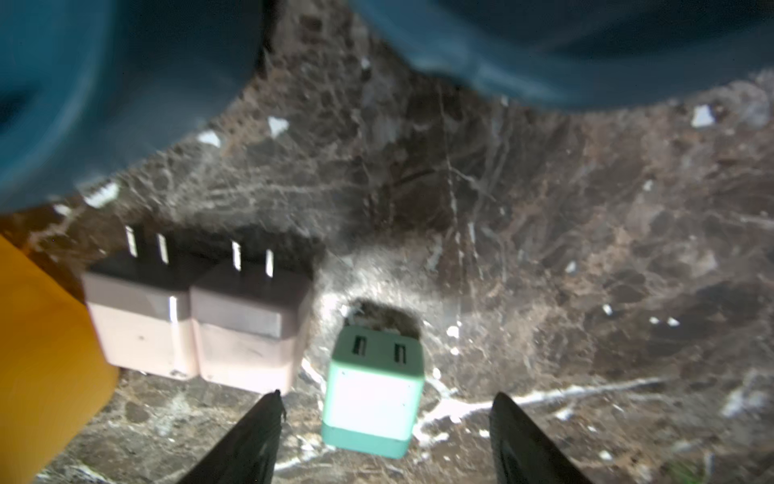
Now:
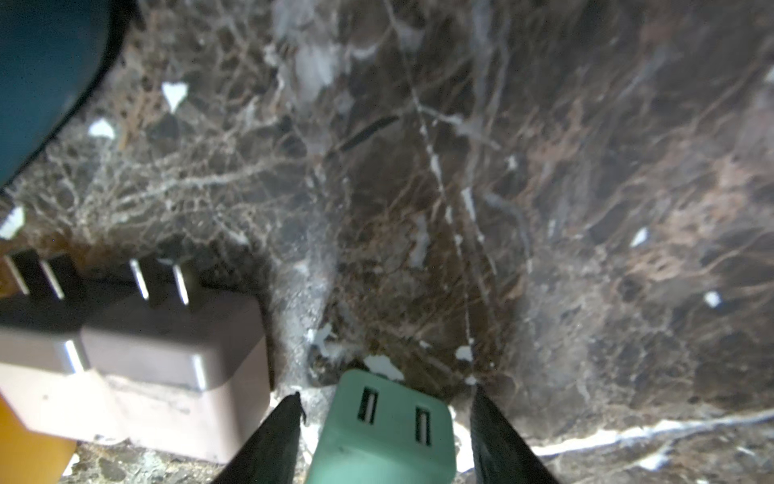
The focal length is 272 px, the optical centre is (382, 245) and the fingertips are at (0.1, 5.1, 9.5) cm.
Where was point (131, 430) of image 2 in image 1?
[204, 368]
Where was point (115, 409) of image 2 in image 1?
[198, 351]
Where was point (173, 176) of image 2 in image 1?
[261, 181]
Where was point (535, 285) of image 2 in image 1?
[505, 290]
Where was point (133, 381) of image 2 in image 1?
[226, 330]
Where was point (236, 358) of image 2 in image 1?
[300, 320]
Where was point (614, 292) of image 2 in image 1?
[552, 299]
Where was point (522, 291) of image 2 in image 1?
[497, 293]
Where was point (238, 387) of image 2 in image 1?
[297, 341]
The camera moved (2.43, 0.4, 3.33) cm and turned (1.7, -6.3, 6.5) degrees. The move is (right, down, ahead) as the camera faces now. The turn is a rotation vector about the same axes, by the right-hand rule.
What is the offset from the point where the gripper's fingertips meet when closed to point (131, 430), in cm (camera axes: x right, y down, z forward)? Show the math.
Match in image 1: (204, 368)
Lens distortion: small
Corrected for the turn = (204, 368) rotated by (-1.7, 6.3, -6.5) degrees = (256, 387)
Parallax in x = 256 - 131 = 125 px
Pixels from centre = 256 - 382 = -126 px
Depth = (focal length * move right - pixels from centre * move ahead) / parallax = (272 * 2.43 - (-126) * 3.33) / 125 = (660.96 - (-419.58)) / 125 = 1080.54 / 125 = 8.6 cm
Right of the camera: about -8.0 cm
Down from the camera: about 5.5 cm
Offset = (right, down, depth) - fingertips = (-8.0, 5.5, 8.6) - (0.1, 5.1, 9.5) = (-8.1, 0.4, -0.9) cm
Is that point where the fingertips would close? no
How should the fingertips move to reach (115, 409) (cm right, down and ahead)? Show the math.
Match in image 1: (198, 351)
Lens distortion: small
Corrected for the turn = (198, 351) rotated by (-1.7, 6.3, -6.5) degrees = (249, 371)
Parallax in x = 249 - 115 = 134 px
Pixels from centre = 249 - 382 = -133 px
Depth = (focal length * move right - pixels from centre * move ahead) / parallax = (272 * 2.43 - (-133) * 3.33) / 134 = (660.96 - (-442.89)) / 134 = 1103.85 / 134 = 8.2 cm
Right of the camera: about -8.1 cm
Down from the camera: about 4.6 cm
Offset = (right, down, depth) - fingertips = (-8.1, 4.6, 8.2) - (0.1, 5.1, 9.5) = (-8.2, -0.5, -1.3) cm
Is that point where the fingertips would close? no
